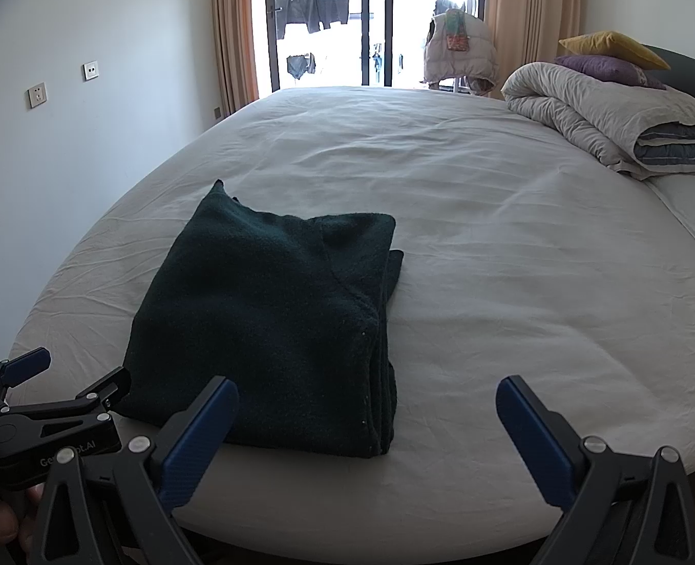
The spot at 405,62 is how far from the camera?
It's 2189 mm away.
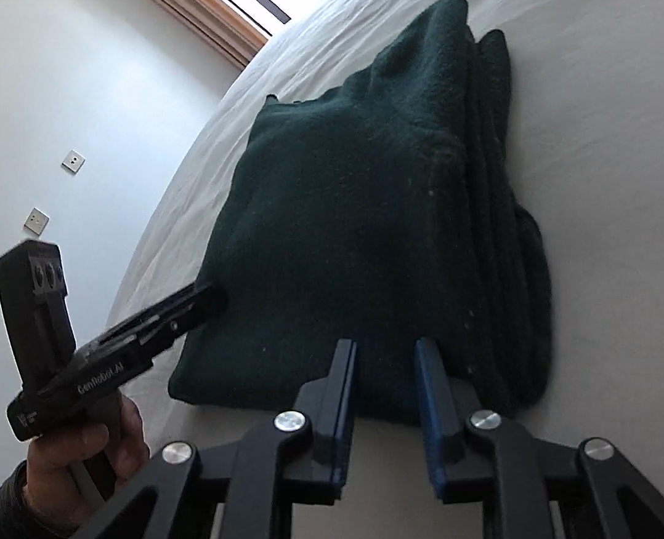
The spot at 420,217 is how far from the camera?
It's 132 mm away.
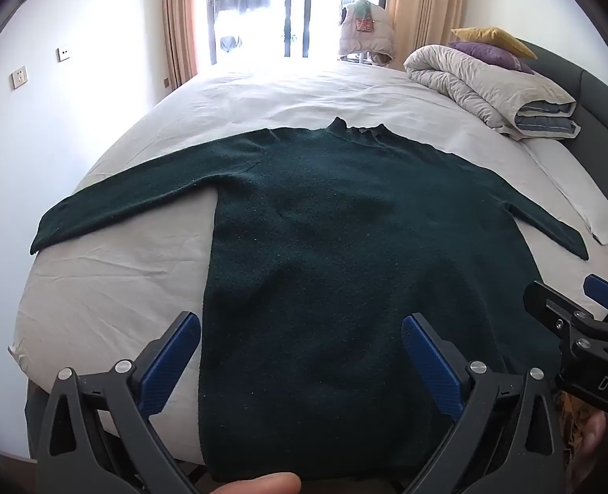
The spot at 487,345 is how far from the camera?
It's 194 mm away.
